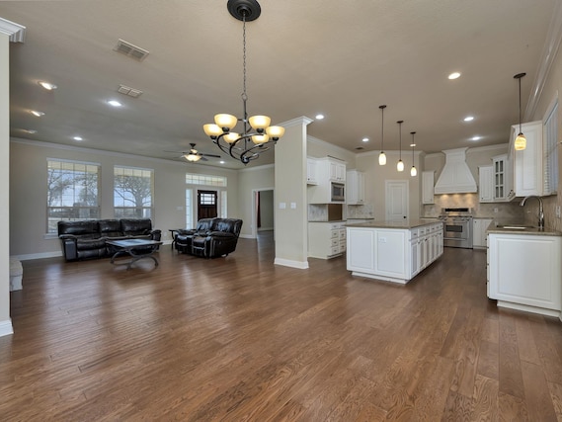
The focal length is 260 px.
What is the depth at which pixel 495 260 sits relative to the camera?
2.98 m

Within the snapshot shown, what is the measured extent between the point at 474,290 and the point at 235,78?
14.4ft

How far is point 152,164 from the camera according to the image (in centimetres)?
884

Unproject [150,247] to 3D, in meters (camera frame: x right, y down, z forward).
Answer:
(-2.85, 0.80, 5.92)

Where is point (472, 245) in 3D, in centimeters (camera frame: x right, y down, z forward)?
(537, 97, 718)

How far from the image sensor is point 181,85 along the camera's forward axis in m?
3.79

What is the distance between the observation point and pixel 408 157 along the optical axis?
7877mm

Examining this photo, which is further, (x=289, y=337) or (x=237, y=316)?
(x=237, y=316)

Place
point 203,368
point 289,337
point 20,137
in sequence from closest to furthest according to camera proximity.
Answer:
point 203,368, point 289,337, point 20,137

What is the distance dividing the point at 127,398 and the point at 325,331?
158 cm

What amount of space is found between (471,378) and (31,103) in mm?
6678

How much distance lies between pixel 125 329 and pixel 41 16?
9.89ft

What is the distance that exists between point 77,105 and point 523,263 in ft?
22.1

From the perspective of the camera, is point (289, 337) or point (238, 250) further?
point (238, 250)

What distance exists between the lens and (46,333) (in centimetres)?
258

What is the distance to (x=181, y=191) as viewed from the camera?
9505 millimetres

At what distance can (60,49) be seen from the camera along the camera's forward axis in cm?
300

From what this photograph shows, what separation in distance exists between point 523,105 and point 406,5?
3.66m

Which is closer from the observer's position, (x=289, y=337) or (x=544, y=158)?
(x=289, y=337)

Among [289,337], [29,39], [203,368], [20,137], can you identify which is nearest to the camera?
[203,368]

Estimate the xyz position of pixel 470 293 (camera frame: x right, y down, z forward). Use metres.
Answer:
(2.57, 1.11, 3.47)

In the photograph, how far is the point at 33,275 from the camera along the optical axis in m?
4.97

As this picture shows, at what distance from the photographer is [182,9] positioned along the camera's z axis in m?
2.35
